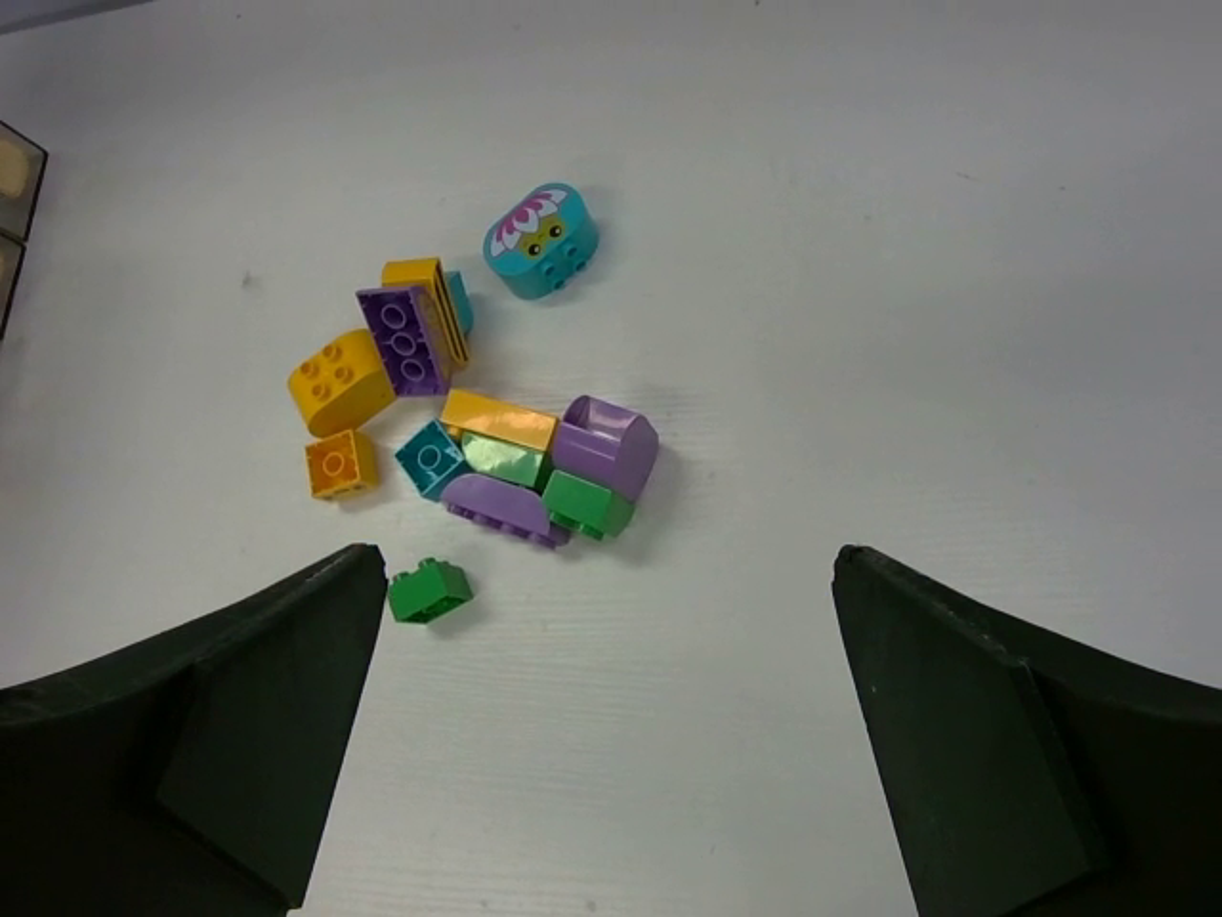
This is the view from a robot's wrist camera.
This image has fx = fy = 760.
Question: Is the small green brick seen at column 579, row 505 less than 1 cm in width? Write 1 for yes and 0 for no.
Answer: 0

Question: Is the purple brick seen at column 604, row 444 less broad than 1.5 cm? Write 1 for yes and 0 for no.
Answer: 0

